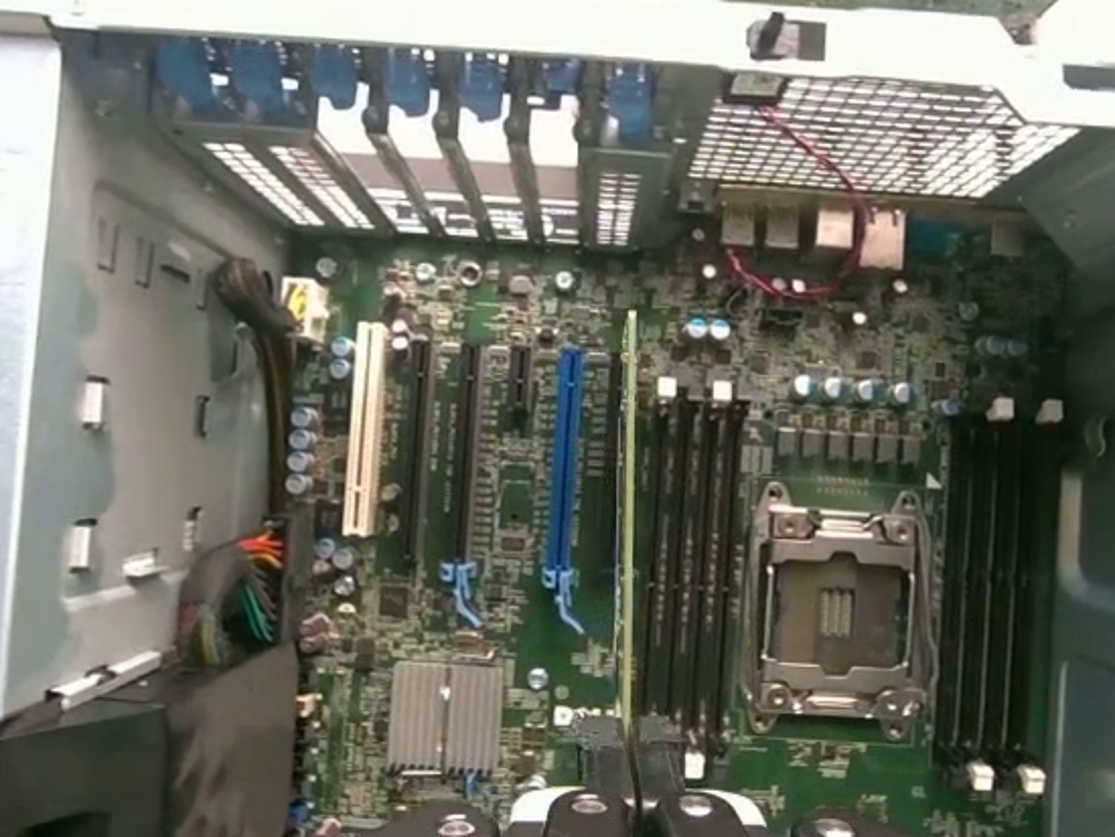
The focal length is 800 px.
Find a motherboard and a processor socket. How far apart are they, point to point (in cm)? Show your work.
Motherboard: at (676, 489), depth ~ 33.0 cm
Processor socket: at (834, 600), depth ~ 32.8 cm
Offset across the image ~ 7.9 cm
Depth offset = 33.0 - 32.8 = 0.2 cm
Distance = sqrt(offset across the image**2 + depth offset**2) = sqrt(7.9**2 + 0.2**2) = 7.9 cm
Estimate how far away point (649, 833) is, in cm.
11.3
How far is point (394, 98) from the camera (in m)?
0.218
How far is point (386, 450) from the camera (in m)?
0.332
